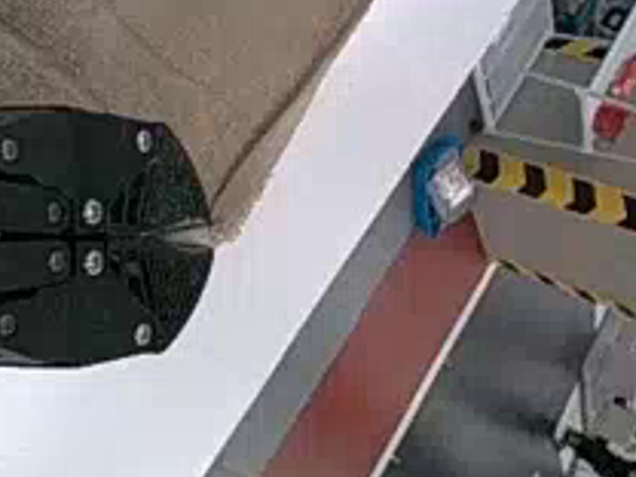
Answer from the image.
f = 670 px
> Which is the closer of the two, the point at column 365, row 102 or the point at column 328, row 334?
The point at column 365, row 102
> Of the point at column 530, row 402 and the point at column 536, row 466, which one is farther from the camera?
The point at column 536, row 466
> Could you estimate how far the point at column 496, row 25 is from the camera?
0.58m
